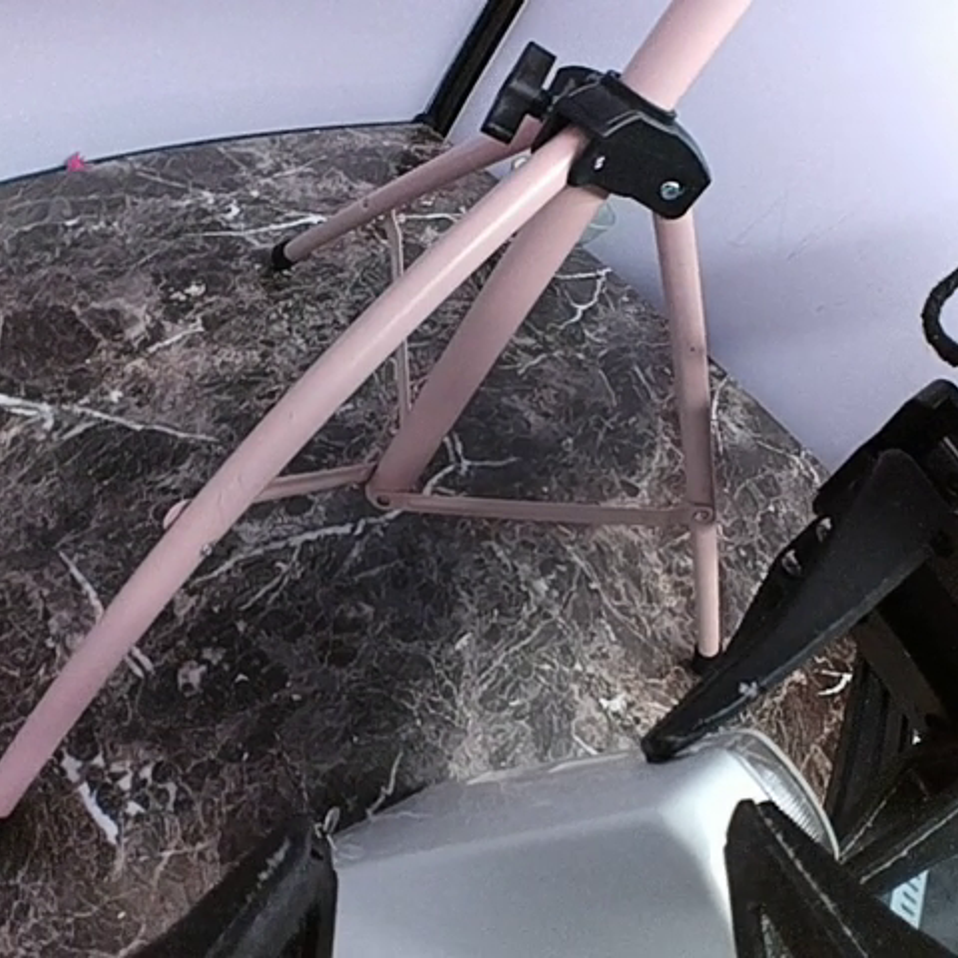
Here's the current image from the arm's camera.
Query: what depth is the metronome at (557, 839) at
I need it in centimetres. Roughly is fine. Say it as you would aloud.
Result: eleven centimetres
